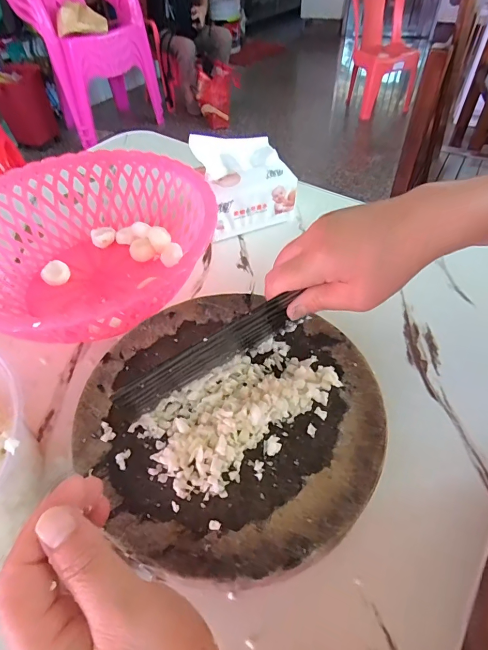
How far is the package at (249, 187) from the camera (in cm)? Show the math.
Endpoints: (189, 134), (292, 217)
Physical size ≈ 18.6 cm
Apparent size = √((292 - 189)² + (217 - 134)²) = 132 px
Focal length ≈ 380 px
Depth = focal length × physical size / apparent size = 380 × 18.6 / 132 = 53.5 cm
